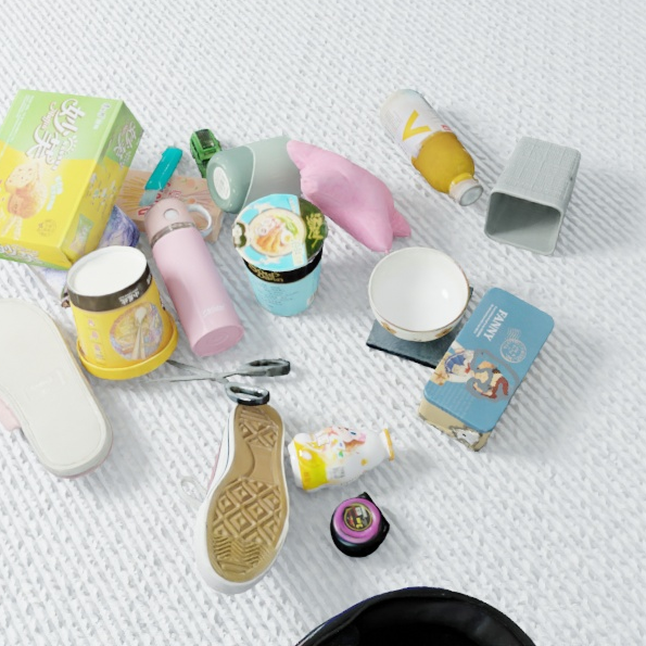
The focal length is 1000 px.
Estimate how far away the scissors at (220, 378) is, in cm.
112.5
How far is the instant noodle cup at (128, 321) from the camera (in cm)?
114.0
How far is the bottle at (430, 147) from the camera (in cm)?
129.9
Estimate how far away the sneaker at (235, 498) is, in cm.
101.9
